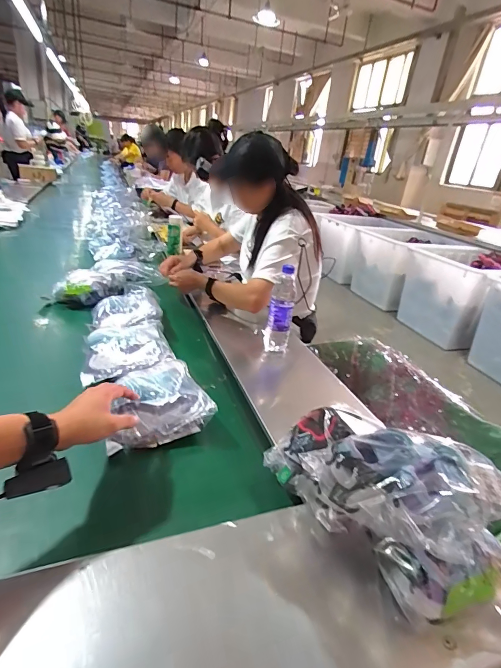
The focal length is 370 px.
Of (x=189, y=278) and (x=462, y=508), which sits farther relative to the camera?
(x=189, y=278)

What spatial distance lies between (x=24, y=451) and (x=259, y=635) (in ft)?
1.112

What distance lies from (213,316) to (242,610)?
0.907 meters

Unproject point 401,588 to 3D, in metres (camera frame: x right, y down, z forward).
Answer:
(0.179, 0.301, 0.438)

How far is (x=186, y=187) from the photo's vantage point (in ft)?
8.395

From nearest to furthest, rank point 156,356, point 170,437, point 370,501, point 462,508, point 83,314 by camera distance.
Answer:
point 462,508, point 370,501, point 170,437, point 156,356, point 83,314

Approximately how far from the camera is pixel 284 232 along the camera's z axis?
1148mm

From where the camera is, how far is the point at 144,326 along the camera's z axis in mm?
923

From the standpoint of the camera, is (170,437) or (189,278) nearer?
(170,437)

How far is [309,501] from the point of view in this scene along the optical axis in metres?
0.554

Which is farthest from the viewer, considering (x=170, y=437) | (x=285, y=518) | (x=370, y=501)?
(x=170, y=437)

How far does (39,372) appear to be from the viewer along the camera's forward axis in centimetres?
92.0

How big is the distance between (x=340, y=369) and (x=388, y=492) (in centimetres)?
93.3

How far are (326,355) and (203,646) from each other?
1.003 m

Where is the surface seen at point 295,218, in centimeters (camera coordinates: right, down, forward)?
(14.1, -36.5, 116.5)

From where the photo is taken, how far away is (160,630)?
0.397m

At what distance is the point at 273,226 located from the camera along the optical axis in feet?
3.872

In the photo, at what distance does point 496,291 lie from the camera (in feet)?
7.876

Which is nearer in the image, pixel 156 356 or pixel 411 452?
pixel 411 452

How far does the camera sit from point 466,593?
1.386 feet

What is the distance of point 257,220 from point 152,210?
4.803 feet

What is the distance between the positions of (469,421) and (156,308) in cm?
91.7

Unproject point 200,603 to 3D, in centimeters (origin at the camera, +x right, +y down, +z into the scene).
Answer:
(-5.7, 30.8, 42.3)
